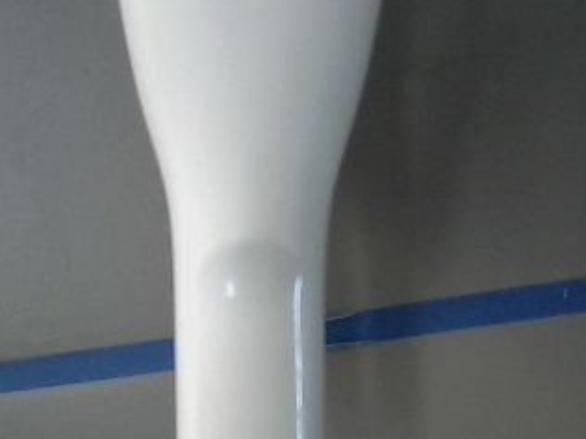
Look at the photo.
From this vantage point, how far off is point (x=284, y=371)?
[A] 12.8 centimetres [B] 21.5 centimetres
[A]
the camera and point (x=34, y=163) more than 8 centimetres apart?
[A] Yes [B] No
[A]
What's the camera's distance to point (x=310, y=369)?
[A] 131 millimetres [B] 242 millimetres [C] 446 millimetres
[A]
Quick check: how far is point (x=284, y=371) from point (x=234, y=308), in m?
0.012 metres
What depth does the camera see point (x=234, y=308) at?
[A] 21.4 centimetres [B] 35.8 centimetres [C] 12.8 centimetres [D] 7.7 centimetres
[C]
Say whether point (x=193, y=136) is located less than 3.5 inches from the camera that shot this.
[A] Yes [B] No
[B]
